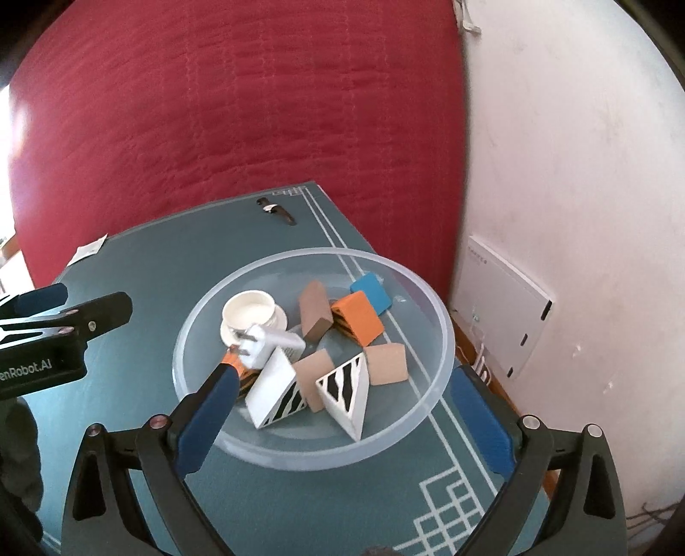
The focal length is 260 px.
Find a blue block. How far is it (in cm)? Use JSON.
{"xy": [367, 284], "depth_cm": 25.1}
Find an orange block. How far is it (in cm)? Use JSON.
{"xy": [355, 317], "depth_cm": 22.2}
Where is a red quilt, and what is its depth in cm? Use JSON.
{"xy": [346, 72], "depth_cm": 50.8}
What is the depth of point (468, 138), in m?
0.70
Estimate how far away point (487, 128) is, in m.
0.60
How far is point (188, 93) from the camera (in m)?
0.43
